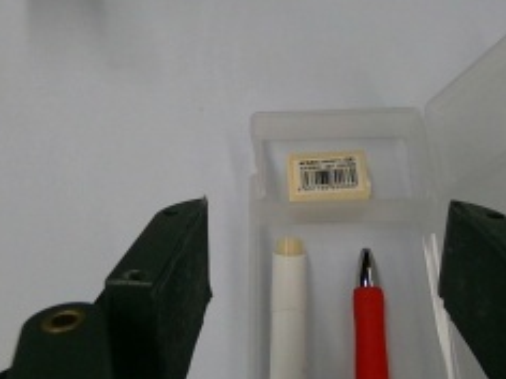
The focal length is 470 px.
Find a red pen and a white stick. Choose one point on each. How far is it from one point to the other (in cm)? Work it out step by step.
Red pen: at (369, 345), depth ≈ 16.2 cm
White stick: at (288, 337), depth ≈ 16.7 cm
Offset in the image plane ≈ 2.8 cm
Depth offset = 16.7 - 16.2 = 0.5 cm
Distance = √(offset in the image plane² + depth offset²) = √(2.8² + 0.5²) = 2.8 cm
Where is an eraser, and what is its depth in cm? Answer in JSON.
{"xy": [331, 174], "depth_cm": 18.7}
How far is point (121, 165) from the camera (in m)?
0.208
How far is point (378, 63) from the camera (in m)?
0.232
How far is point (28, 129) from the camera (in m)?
0.217
